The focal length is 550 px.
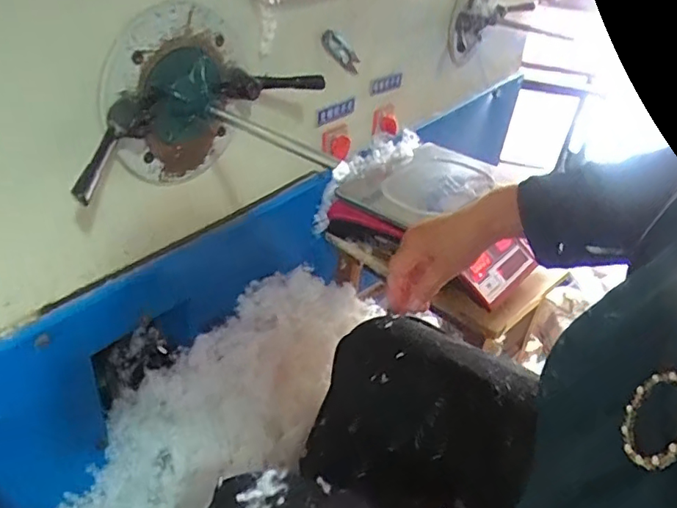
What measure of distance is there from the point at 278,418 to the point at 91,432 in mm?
244

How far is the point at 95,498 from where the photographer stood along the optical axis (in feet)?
2.364

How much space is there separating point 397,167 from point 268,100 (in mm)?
330

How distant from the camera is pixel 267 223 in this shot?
83.1 centimetres

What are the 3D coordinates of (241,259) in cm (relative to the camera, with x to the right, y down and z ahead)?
(-14.5, 0.8, 82.0)

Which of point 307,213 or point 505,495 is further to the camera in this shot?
point 307,213

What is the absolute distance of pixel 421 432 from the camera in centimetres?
55.7

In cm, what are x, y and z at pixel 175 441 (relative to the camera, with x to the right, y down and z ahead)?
(-21.8, 25.0, 73.0)

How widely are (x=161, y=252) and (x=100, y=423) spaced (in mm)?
238

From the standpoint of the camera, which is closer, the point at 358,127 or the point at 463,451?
the point at 463,451

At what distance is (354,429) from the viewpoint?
62.8 centimetres

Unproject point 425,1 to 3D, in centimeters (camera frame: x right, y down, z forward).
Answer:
(16.3, -47.3, 102.5)

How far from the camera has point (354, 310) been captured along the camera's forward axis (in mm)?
951

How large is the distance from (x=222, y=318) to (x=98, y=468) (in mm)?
256

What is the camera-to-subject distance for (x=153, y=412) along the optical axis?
2.386 feet

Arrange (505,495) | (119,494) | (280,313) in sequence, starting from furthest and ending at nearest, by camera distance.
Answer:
1. (280,313)
2. (119,494)
3. (505,495)

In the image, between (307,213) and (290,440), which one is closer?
(290,440)

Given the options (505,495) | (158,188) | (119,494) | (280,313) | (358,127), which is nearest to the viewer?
(505,495)

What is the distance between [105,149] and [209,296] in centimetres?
31.6

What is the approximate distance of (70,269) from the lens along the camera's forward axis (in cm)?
62.6

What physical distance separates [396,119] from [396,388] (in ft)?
2.069

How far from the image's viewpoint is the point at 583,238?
0.518 meters

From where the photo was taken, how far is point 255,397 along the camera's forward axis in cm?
76.9
